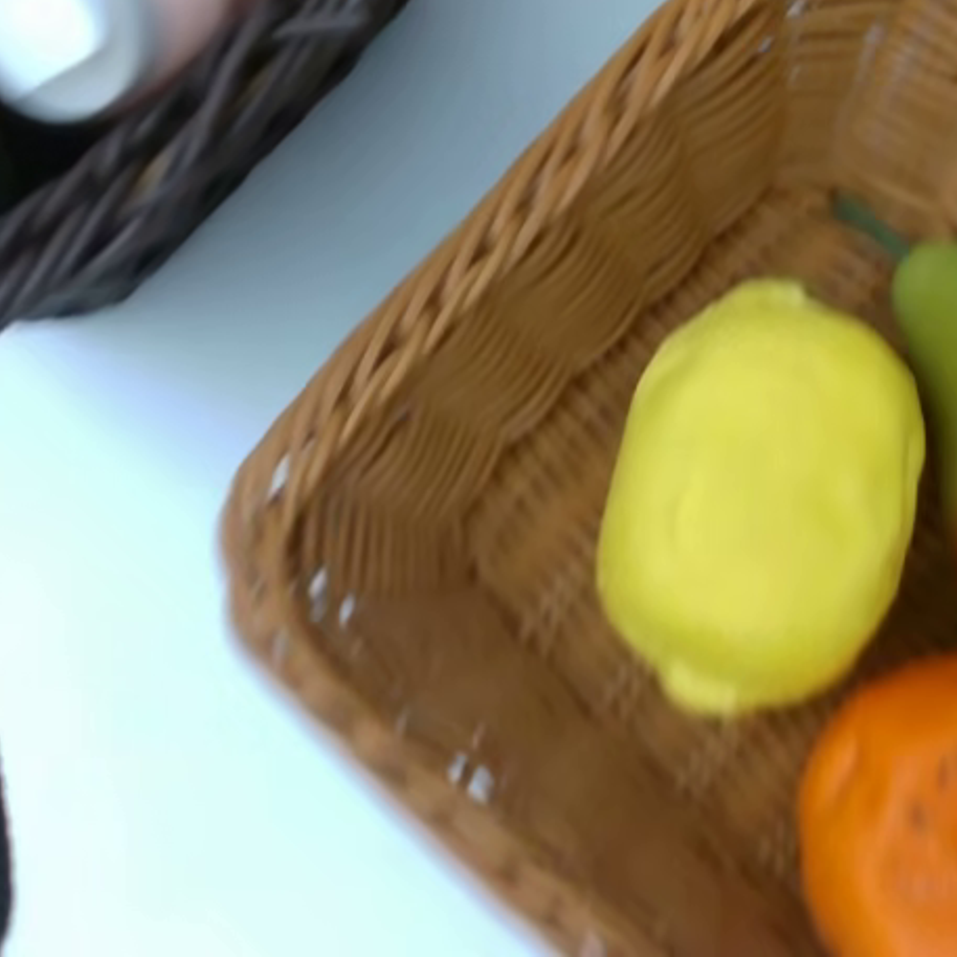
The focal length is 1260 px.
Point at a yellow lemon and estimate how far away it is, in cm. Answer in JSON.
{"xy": [759, 516], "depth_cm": 22.5}
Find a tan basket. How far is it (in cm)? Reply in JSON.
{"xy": [415, 512], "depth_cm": 27.1}
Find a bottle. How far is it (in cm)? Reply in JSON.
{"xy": [70, 34], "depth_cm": 19.2}
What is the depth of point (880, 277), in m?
0.28
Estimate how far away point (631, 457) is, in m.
0.24
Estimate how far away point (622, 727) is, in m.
0.28
